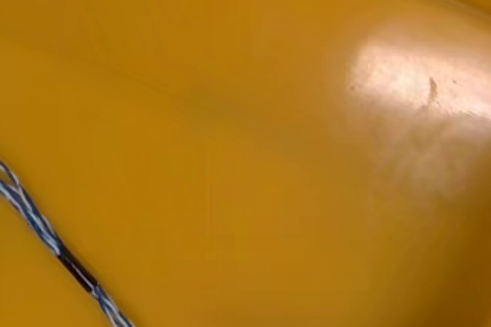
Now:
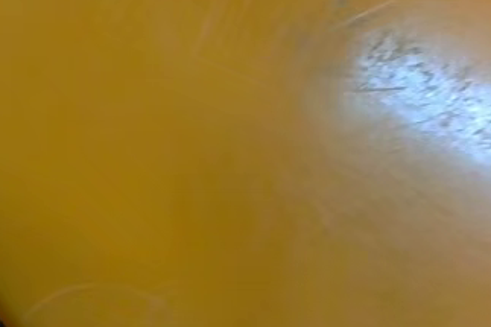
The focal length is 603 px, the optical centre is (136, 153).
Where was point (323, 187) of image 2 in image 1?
[204, 170]
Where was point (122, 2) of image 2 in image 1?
[102, 101]
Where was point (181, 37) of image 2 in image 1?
[129, 112]
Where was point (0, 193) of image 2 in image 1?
[59, 188]
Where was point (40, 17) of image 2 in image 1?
[68, 111]
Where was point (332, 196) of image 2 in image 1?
[209, 174]
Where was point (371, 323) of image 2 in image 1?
[240, 232]
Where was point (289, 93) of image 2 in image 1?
[181, 130]
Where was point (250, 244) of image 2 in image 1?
[174, 200]
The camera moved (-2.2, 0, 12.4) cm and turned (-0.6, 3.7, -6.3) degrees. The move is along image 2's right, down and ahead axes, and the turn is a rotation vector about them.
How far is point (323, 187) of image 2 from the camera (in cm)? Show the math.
Match in image 1: (204, 170)
Lens distortion: small
Without the rotation = (204, 170) rotated by (0.6, -3.7, 6.3) degrees = (163, 169)
Shift in x = 163 - 323 = -160 px
Pixels from centre = 163 - 136 = 27 px
Depth = (focal length × move right - pixels from centre × move ahead) / shift = (603 × (-2.2) - 27 × 12.4) / (-160) = (-1326.6 - 334.8) / (-160) = -1661.4 / (-160) = 10.4 cm
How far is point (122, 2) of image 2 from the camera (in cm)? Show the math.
Match in image 1: (102, 101)
Lens distortion: small
Without the rotation = (102, 101) rotated by (0.6, -3.7, 6.3) degrees = (69, 89)
Shift in y = 89 - 2 = 87 px
Pixels from centre = 89 - 153 = -64 px
Depth = (focal length × move down - pixels from centre × move ahead) / shift = (603 × 0 - (-64) × 12.4) / 87 = (0 - (-793.6)) / 87 = 793.6 / 87 = 9.1 cm
